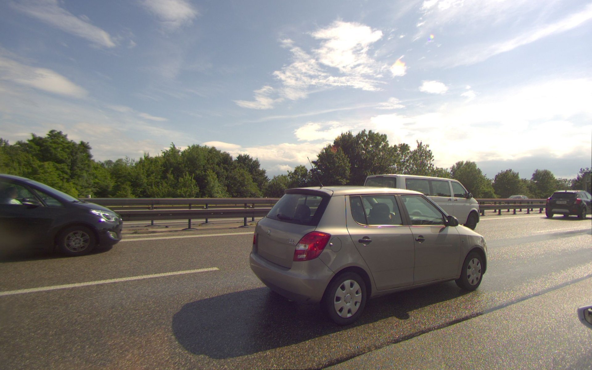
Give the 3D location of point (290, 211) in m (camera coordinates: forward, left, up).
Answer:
(3.15, 0.08, -0.24)

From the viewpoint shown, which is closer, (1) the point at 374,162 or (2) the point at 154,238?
(2) the point at 154,238

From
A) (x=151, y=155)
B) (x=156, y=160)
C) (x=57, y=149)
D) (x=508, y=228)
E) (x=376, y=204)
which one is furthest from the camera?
(x=151, y=155)

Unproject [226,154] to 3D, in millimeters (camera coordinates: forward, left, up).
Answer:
(60548, 14344, 6205)

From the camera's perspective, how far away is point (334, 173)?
4358 centimetres

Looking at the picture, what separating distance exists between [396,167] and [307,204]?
5561cm

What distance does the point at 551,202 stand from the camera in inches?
717

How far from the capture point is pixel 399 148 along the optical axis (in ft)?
184

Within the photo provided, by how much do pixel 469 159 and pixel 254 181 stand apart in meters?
50.0

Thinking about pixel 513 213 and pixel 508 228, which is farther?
pixel 513 213

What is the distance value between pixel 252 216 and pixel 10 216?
525 centimetres

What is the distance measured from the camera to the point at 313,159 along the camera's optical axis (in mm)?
45835

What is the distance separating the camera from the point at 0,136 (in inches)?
1827

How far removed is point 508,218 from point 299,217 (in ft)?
55.4

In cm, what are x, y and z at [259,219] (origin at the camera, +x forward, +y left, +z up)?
(334, 43, -34)

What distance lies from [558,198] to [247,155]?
65953 mm

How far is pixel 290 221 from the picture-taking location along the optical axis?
3.05 metres

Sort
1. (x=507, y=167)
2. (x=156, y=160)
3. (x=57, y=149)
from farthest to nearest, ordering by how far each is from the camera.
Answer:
(x=507, y=167), (x=156, y=160), (x=57, y=149)

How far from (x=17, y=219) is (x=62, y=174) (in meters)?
50.7

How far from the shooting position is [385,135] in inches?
2120

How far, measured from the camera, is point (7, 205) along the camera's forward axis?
5.64m

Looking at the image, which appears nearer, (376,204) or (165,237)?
(376,204)

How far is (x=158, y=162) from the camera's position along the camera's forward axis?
184 feet
